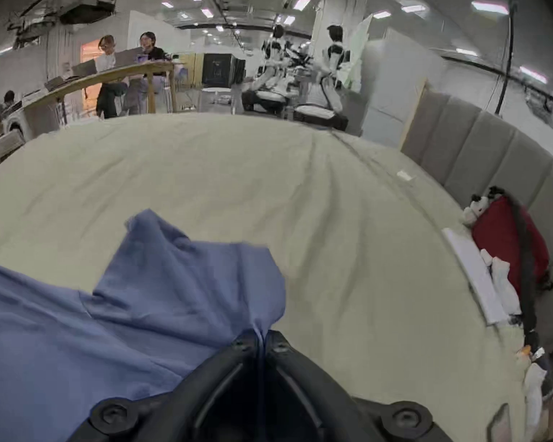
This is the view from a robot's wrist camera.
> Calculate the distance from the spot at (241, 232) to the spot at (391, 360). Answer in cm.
21.0
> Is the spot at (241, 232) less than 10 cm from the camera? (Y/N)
N
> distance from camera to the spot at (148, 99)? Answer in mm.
1230
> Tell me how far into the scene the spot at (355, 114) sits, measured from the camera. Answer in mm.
2758
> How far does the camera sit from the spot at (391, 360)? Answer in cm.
14.3
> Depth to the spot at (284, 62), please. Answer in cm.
257.3
